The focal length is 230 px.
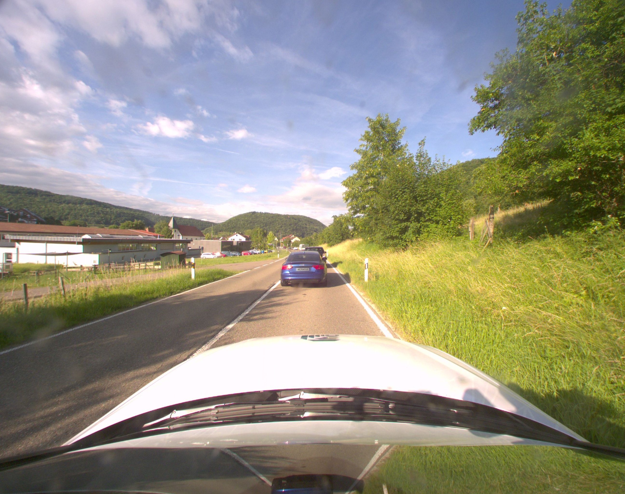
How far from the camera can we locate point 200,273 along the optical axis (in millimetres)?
11291

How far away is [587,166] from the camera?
5.59m

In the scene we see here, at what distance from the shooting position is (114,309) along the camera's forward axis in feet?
18.7

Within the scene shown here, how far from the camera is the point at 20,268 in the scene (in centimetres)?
3174

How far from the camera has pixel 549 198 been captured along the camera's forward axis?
7.87 metres

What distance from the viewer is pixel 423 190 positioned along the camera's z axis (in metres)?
15.8

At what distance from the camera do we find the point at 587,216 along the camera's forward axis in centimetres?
647

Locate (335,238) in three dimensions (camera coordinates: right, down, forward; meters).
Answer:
(4.67, -1.76, 58.28)

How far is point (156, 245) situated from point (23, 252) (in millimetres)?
21262

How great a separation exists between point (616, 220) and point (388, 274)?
6103 millimetres

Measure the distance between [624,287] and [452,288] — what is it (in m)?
2.68

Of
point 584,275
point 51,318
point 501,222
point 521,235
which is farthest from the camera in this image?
point 501,222

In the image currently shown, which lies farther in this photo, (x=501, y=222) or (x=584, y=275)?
(x=501, y=222)

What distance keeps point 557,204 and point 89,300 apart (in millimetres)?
13145

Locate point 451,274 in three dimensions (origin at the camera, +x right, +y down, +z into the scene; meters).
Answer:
(3.58, 0.76, 6.24)

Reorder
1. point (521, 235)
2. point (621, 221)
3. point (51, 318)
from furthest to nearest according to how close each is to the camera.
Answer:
point (521, 235) > point (621, 221) > point (51, 318)

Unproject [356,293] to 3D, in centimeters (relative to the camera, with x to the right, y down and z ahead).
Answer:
(128, 155, 767)

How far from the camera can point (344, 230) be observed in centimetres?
5784

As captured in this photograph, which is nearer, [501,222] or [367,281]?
[367,281]

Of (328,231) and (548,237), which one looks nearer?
(548,237)

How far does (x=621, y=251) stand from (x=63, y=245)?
210 ft

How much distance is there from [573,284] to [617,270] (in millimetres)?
626

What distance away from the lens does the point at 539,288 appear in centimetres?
496
